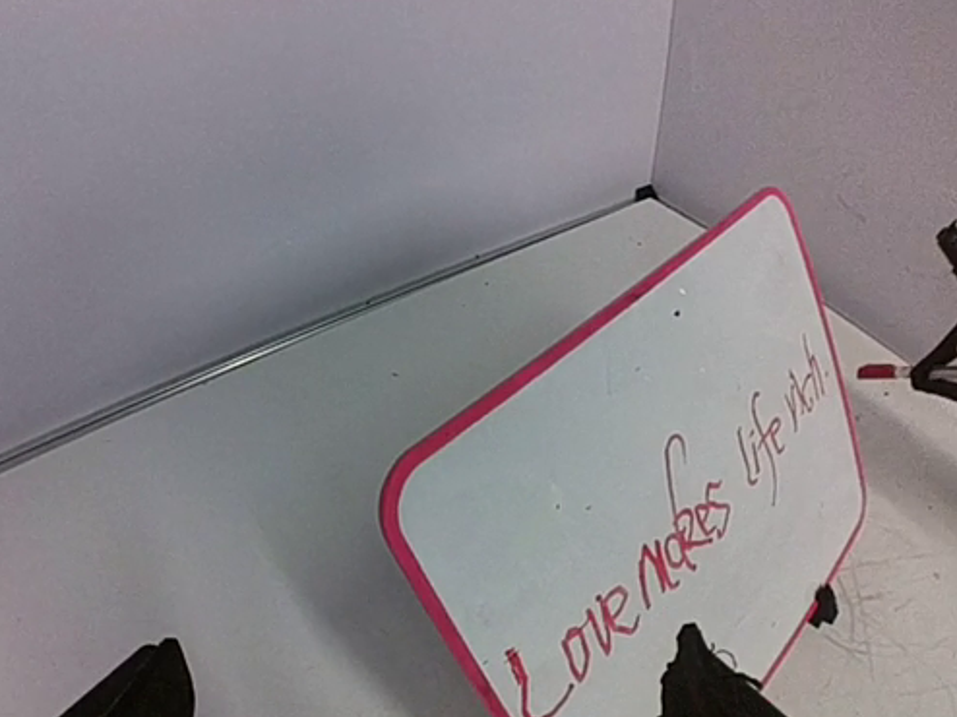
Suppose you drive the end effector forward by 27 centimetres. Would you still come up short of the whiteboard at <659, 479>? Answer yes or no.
No
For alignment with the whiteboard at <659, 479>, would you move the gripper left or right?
right
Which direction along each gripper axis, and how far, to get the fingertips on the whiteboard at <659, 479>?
11.1 centimetres right, 10.2 centimetres down, 18.5 centimetres forward
